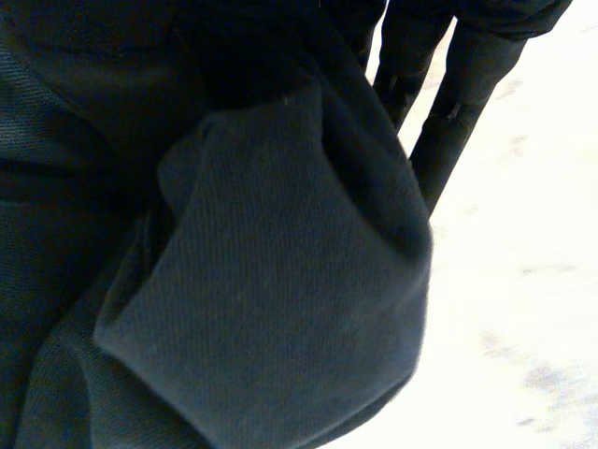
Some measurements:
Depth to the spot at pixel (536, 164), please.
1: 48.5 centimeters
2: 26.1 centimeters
1
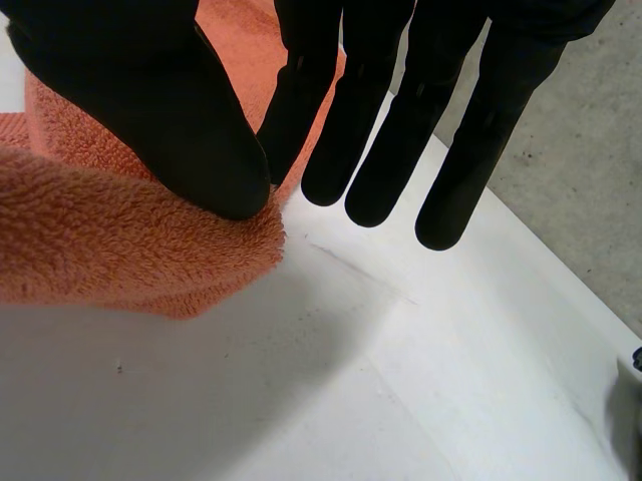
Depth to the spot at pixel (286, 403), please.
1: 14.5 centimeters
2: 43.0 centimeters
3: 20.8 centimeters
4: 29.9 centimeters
1
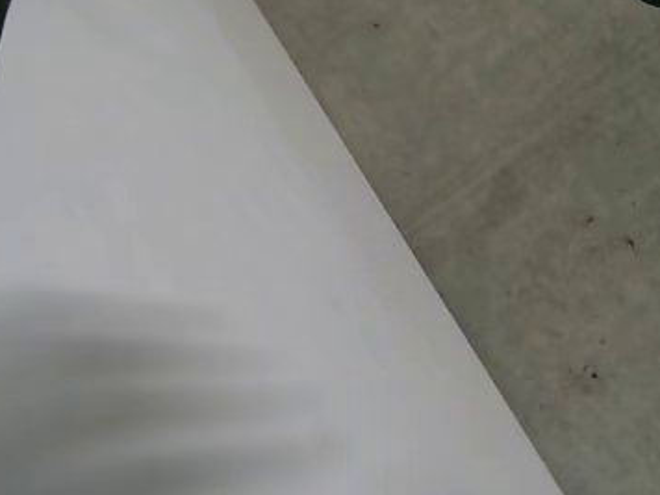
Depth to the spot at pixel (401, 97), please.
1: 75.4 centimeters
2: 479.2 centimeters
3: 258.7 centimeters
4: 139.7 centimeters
1
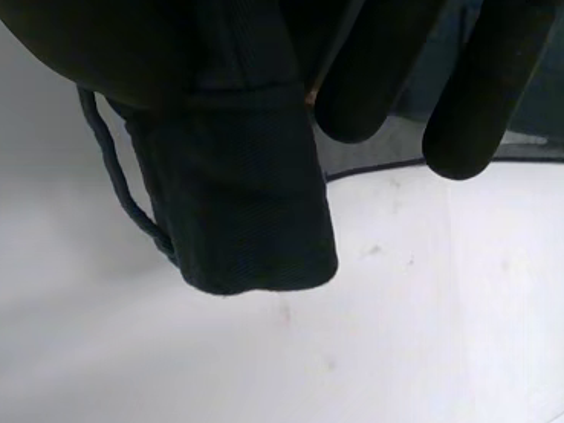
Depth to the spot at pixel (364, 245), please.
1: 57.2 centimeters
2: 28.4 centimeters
2
